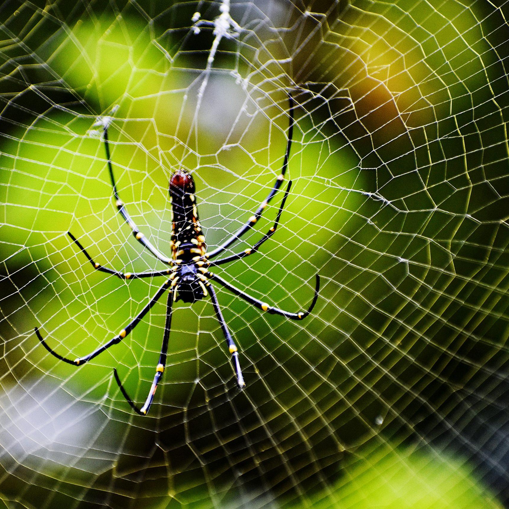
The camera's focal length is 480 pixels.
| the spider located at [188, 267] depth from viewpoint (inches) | 6 |
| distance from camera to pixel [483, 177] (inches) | 6 |
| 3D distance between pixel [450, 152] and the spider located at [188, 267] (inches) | 3 |
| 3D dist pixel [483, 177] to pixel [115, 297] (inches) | 5 |
